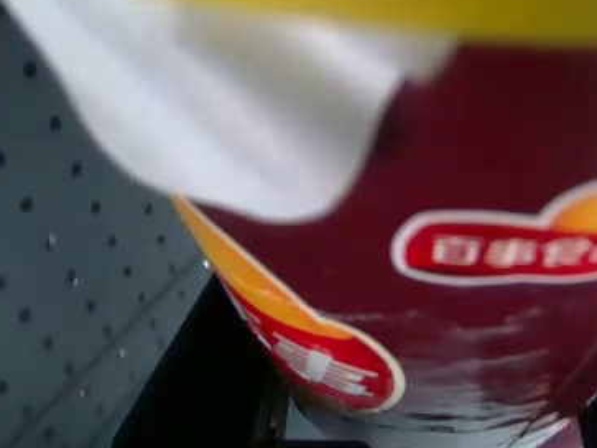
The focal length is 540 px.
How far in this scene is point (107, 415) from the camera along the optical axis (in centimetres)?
31.3

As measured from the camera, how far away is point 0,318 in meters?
0.235

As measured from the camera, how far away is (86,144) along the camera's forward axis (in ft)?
0.772

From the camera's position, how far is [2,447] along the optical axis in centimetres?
26.1
